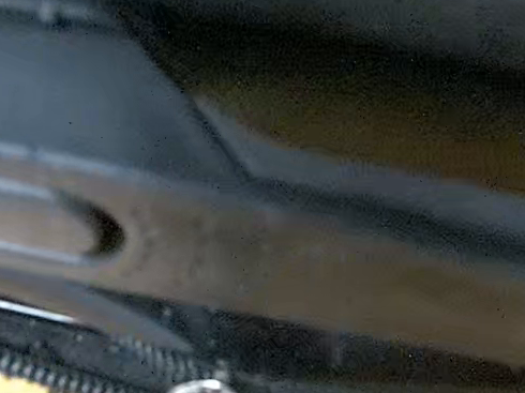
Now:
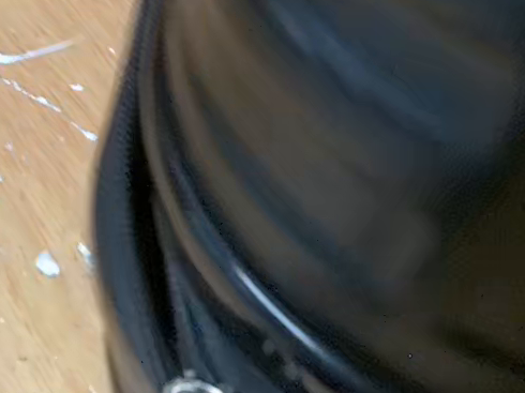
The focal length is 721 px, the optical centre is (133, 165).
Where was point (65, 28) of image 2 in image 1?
out of view
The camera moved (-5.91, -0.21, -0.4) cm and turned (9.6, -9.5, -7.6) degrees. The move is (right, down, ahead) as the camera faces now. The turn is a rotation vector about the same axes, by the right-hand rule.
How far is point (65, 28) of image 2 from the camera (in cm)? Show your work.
Match in image 1: out of view, so can't triangulate
Estimated depth: about 31.5 cm
